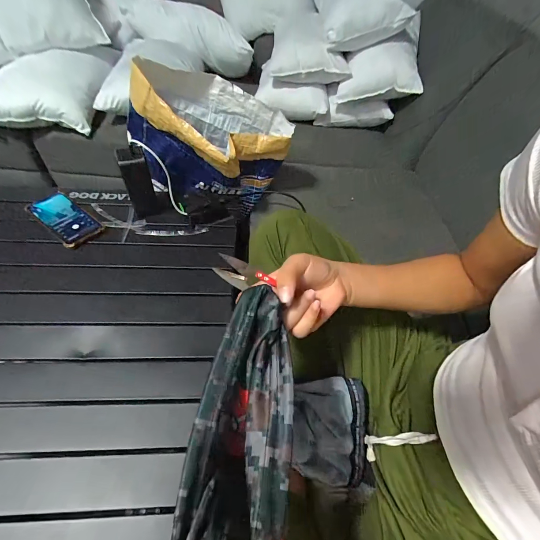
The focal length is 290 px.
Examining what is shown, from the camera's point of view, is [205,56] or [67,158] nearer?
[67,158]

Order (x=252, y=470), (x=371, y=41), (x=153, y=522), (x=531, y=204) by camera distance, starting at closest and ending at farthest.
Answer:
(x=252, y=470)
(x=531, y=204)
(x=153, y=522)
(x=371, y=41)

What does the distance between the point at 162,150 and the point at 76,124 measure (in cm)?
44.5

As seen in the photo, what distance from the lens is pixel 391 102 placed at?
95.2cm

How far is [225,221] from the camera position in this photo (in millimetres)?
630

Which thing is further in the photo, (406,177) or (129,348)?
(406,177)

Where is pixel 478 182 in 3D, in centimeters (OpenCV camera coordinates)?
(67.1, -28.3, 94.5)

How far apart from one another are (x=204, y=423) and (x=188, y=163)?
0.547 m

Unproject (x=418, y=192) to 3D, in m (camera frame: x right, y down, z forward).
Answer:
(0.485, -0.252, 0.955)

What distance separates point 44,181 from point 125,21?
2.124 feet

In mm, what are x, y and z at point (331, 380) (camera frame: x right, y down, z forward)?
(86, 153, 407)

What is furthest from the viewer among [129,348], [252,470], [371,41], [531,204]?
[371,41]

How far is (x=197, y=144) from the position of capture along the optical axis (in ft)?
1.822

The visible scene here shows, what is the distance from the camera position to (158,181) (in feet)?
2.196

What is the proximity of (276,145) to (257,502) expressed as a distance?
61.8cm

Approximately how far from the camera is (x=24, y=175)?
972mm

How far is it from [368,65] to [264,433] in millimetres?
1100

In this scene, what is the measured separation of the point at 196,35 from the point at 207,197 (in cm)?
81.5

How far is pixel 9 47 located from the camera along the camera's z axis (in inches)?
33.99

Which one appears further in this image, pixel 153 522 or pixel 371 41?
pixel 371 41

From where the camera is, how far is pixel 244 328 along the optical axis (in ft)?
0.846

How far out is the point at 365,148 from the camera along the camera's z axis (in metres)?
1.085

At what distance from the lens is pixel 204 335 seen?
1.511 ft
